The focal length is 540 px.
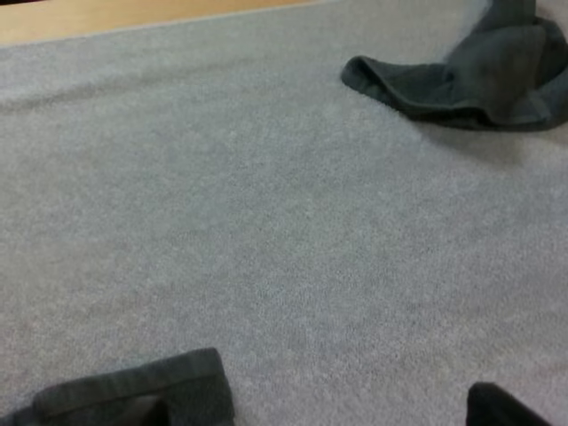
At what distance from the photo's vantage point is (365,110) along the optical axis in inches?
15.99

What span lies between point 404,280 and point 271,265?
0.290ft

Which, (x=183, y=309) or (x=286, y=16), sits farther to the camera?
(x=286, y=16)

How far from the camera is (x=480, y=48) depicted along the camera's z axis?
16.05 inches

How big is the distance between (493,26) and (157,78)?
10.47 inches

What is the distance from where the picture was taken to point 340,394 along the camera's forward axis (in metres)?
0.322

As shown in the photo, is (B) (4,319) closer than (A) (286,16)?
Yes

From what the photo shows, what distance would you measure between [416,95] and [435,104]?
0.016m

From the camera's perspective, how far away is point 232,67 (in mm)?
402

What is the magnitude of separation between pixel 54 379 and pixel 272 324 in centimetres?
12.7

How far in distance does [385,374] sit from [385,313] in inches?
1.49

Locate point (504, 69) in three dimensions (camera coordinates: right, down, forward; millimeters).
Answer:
(156, -114, 407)

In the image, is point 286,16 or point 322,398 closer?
point 322,398

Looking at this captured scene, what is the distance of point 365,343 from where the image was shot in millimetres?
336

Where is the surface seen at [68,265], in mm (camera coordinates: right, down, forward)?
(-138, 27, 332)

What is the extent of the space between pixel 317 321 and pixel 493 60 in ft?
0.767

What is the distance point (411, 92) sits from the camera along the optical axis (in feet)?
1.309

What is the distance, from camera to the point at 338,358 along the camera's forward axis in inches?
13.00

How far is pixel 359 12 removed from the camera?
1.458ft

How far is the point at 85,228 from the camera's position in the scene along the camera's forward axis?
342mm

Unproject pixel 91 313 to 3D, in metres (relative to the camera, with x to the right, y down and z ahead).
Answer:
(-0.121, 0.054, 0.322)
